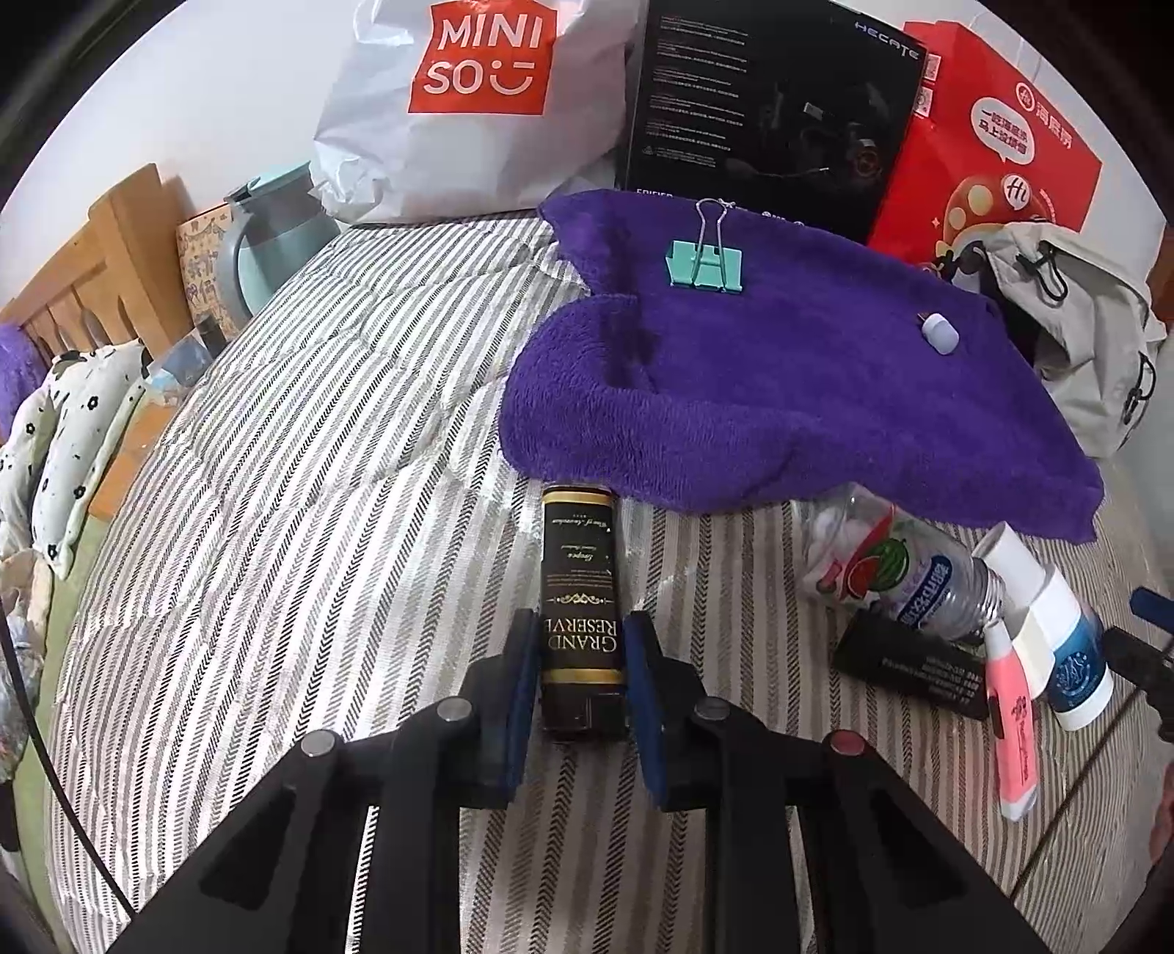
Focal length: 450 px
the black-and-gold box at 580,597 breadth (mm)	21
the purple towel at 797,385 z-depth (mm)	184
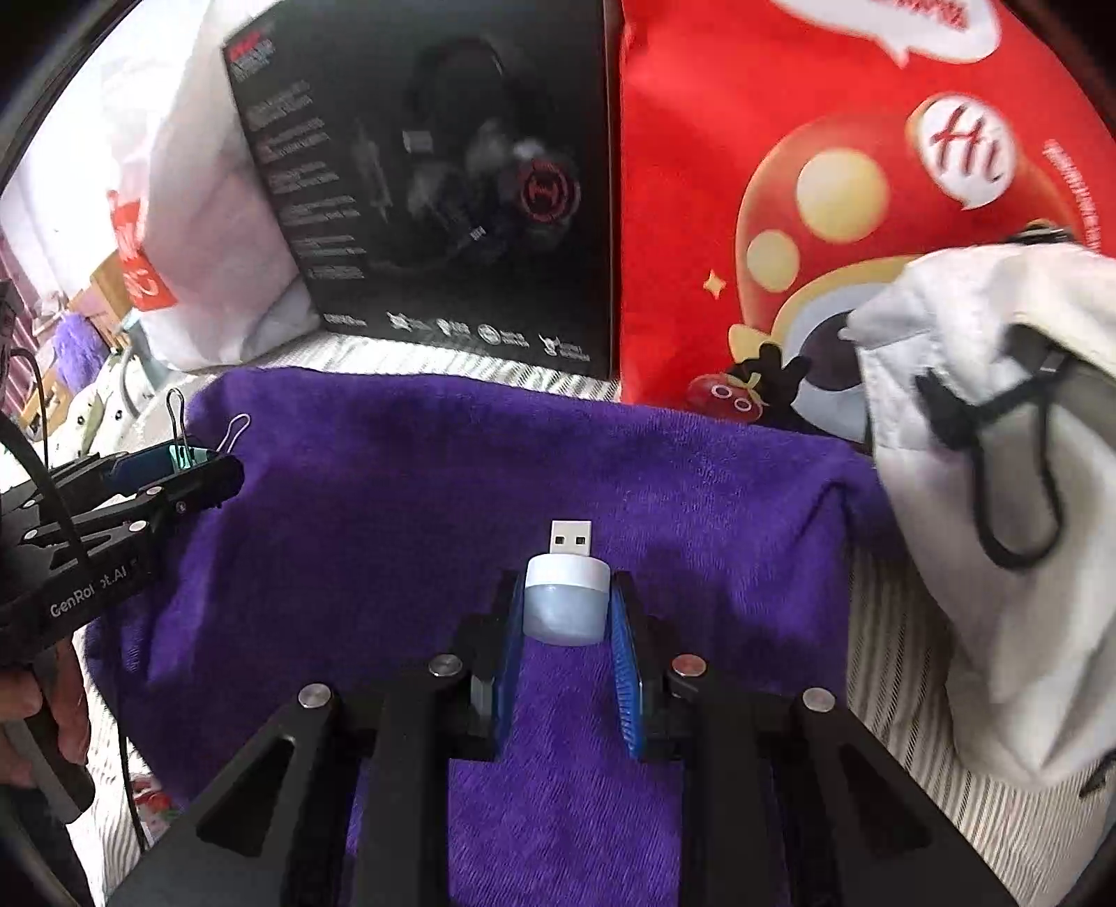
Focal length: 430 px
the small white USB plug light at 567,584 breadth (mm)	23
the purple towel at 385,505 z-depth (mm)	175
